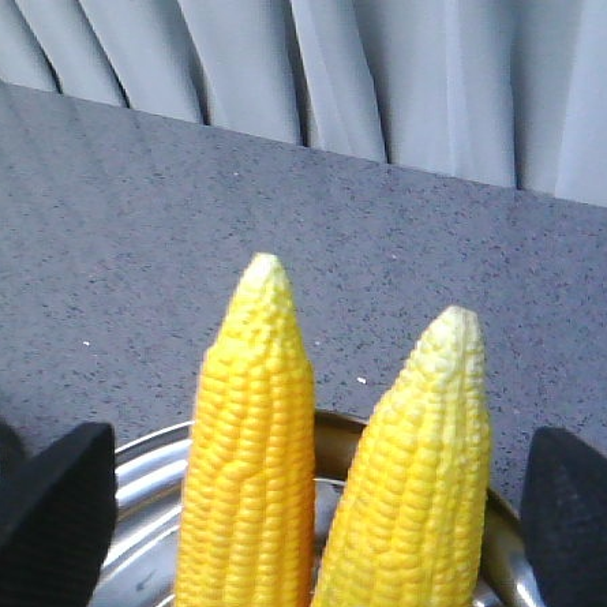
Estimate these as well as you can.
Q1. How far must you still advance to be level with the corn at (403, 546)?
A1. 0.054 m.

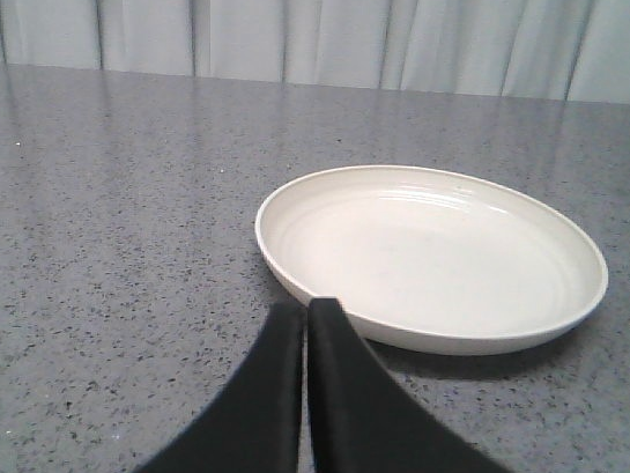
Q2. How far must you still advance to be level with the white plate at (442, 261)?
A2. 0.204 m.

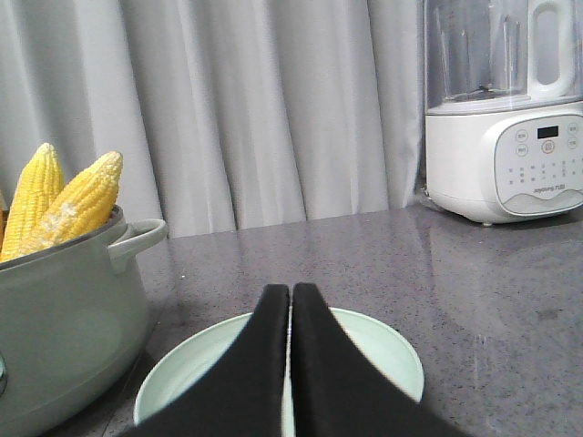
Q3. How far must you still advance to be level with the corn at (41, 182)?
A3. 0.323 m.

